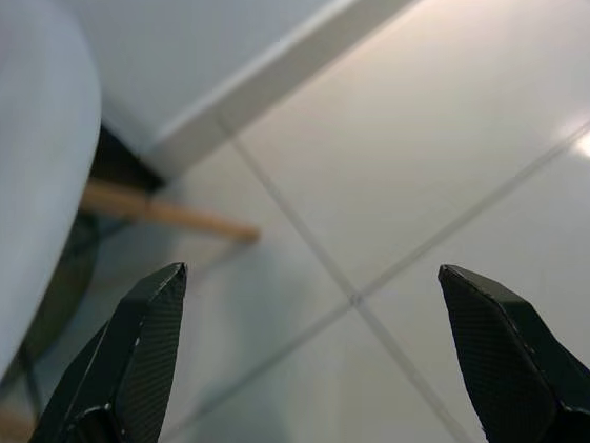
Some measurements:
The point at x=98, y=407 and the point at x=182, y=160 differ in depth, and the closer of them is the point at x=98, y=407.
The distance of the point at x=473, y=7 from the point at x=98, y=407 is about 96.2 cm.
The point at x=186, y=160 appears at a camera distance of 85.2 cm.
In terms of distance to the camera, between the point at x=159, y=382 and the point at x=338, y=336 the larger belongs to the point at x=338, y=336.
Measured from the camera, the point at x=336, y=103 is 81.3 cm away.
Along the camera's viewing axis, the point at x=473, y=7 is 83.3 cm out.
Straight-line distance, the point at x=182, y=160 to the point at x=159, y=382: 80.6 cm.
